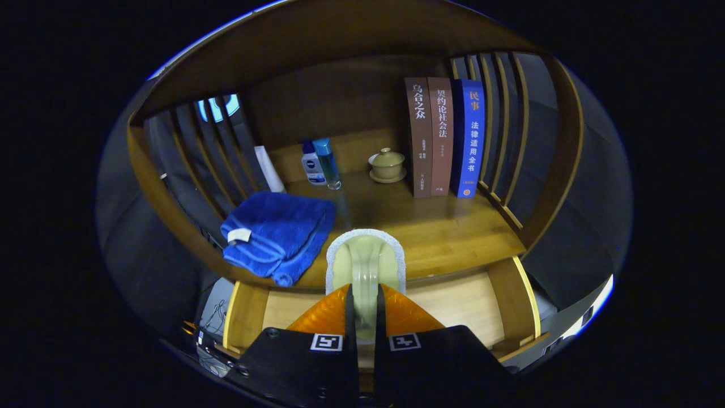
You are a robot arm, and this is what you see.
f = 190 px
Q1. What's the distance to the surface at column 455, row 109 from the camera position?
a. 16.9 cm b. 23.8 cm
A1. b

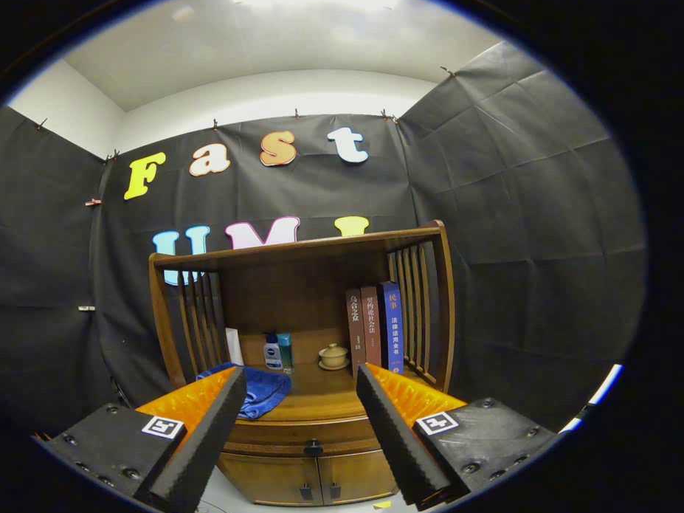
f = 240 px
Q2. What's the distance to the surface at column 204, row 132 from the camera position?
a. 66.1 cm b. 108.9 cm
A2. b

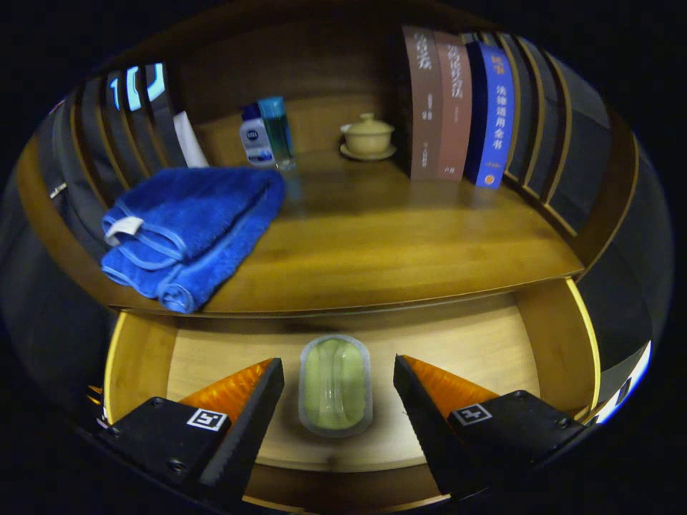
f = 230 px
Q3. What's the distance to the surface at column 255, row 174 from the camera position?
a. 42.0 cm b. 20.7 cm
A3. b

